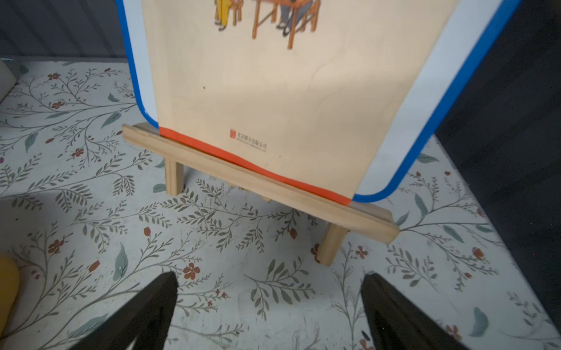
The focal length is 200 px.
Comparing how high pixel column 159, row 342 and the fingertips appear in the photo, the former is lower.
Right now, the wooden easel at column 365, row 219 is 79 mm from the gripper tips.
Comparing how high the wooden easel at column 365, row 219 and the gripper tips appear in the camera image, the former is higher.
